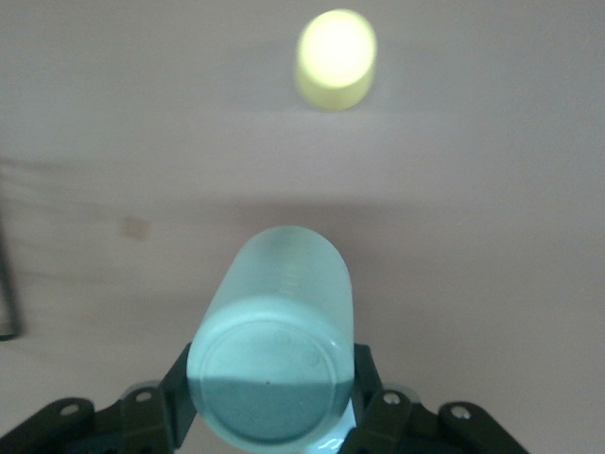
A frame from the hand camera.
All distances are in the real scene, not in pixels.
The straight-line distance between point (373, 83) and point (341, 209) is 12.9 cm.
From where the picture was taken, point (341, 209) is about 38.8 cm away.
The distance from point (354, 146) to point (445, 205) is 11.4 cm.
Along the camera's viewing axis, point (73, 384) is 44.8 cm out.
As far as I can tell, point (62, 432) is 9.7 cm from the camera.
